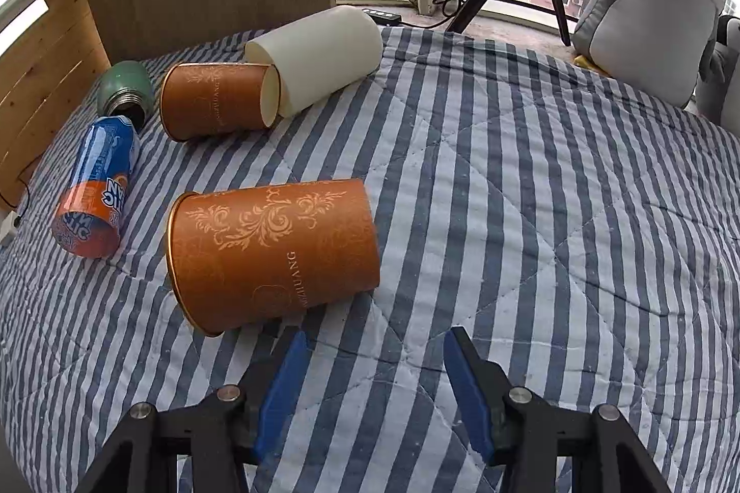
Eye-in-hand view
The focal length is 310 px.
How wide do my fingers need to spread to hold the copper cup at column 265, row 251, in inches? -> about 2.2 in
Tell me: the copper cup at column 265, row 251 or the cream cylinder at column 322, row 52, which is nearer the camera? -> the copper cup
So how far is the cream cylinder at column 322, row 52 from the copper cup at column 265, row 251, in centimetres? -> about 16.6 cm
